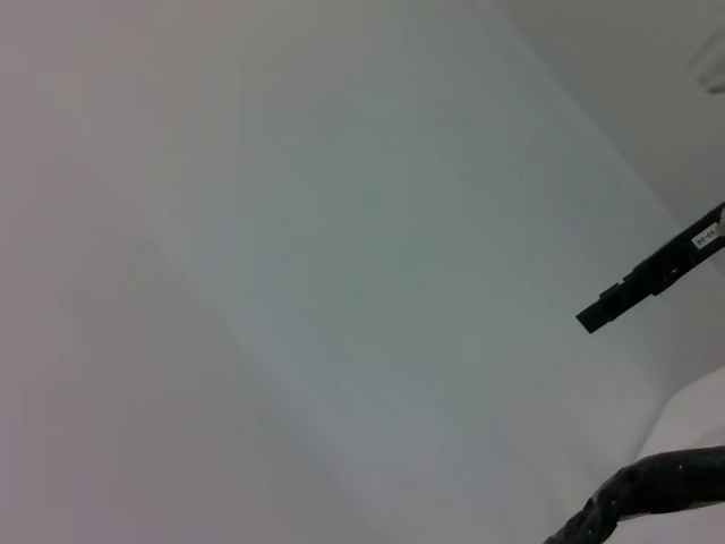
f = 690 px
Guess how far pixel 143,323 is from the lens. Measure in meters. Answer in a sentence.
The estimated depth of pixel 143,323 from the camera is 0.454 meters.
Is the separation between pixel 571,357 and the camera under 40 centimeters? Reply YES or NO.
NO
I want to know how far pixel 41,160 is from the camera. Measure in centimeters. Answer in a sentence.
Relative to the camera, pixel 41,160 sits at a depth of 45.9 centimeters.
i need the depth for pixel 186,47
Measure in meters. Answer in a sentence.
Pixel 186,47 has a depth from the camera of 0.572 meters.
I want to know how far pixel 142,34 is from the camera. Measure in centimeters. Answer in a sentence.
The camera is separated from pixel 142,34 by 55.3 centimeters.
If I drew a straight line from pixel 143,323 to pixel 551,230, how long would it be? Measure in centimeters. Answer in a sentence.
Measured in 3D, the distance from pixel 143,323 to pixel 551,230 is 44.3 centimeters.
